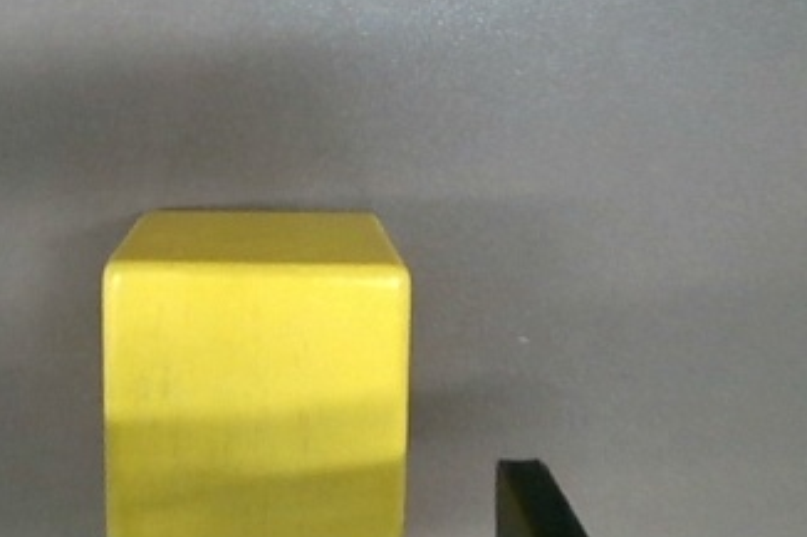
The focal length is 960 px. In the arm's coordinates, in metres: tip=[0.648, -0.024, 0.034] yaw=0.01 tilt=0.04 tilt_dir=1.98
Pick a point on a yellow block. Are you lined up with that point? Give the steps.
Yellow block: pixel (253, 325)
Going straight down, the gripper lands at: (215, 481)
Error right in the picture ≈ 0.007 m
Error up in the picture ≈ 0.028 m
Picture right, in the arm's axes = (cos(yaw), sin(yaw)) = (cos(0.01), sin(0.01)) = (1.000, 0.010)
Picture up, in the arm's axes = (-sin(yaw), cos(yaw)) = (-0.010, 1.000)
Move = error right × picture right + error up × picture up = 0.007 × (1.000, 0.010) + 0.028 × (-0.010, 1.000) = (0.007, 0.028) m
Target = tip + move = (0.648, -0.024) + (0.007, 0.028) = (0.655, 0.004) m
Distance to move = √(0.007² + 0.028²) = 0.029 m
Lined up (within 0.02 m)? 0.029 ≥ 0.02, so no
